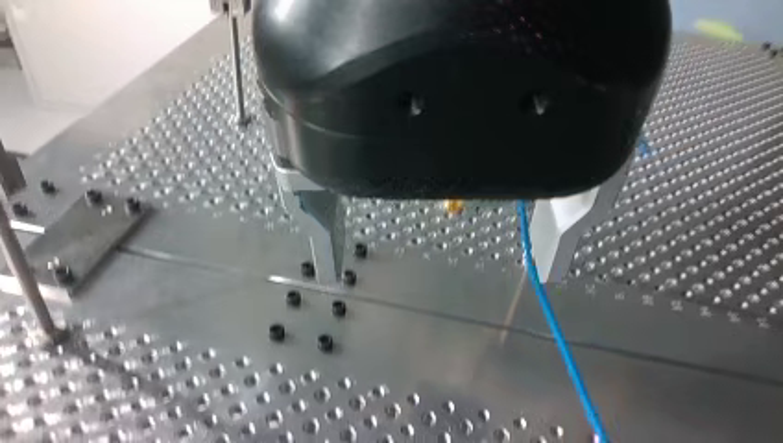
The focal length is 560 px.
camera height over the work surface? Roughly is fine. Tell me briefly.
The camera is at 27 cm.
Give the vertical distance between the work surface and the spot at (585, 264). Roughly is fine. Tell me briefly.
Its height is 0 cm.
